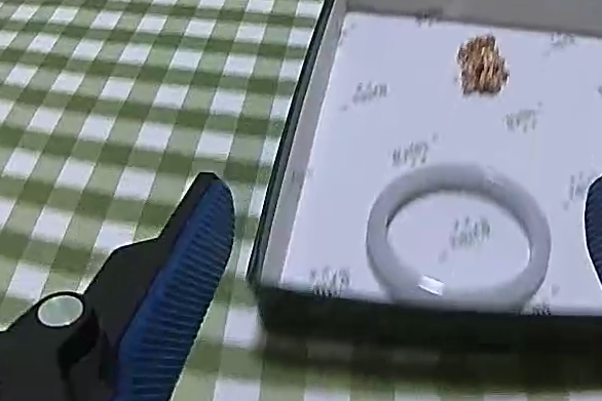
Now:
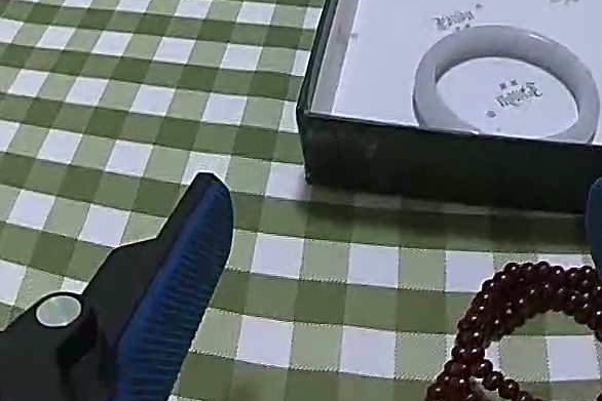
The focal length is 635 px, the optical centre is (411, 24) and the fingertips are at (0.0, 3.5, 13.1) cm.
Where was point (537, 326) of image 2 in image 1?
out of view
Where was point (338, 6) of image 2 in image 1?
[294, 141]
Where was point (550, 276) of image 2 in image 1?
out of view
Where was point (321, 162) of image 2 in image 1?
[274, 309]
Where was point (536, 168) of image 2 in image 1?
[482, 317]
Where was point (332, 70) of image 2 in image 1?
[286, 213]
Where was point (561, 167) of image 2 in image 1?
[506, 318]
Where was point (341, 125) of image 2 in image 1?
[293, 276]
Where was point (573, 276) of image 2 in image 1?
out of view
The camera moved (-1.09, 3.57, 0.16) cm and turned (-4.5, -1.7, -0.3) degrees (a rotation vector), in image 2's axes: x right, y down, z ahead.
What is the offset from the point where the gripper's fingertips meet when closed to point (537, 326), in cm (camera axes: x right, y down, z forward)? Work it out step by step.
Same point in image 1: out of view, so can't triangulate
Depth: about 16.5 cm
Right of the camera: about 3.6 cm
Down from the camera: about 8.7 cm
Offset = (right, down, depth) - fingertips = (3.6, 8.7, 16.5) - (0.0, 3.5, 13.1) = (3.6, 5.2, 3.4) cm
Would closing now pinch that exact spot? no
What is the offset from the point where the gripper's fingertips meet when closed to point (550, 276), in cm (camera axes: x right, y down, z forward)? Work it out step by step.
Same point in image 1: out of view, so can't triangulate
Depth: about 16.9 cm
Right of the camera: about 4.0 cm
Down from the camera: about 7.2 cm
Offset = (right, down, depth) - fingertips = (4.0, 7.2, 16.9) - (0.0, 3.5, 13.1) = (4.0, 3.7, 3.8) cm
Would closing now pinch that exact spot? no
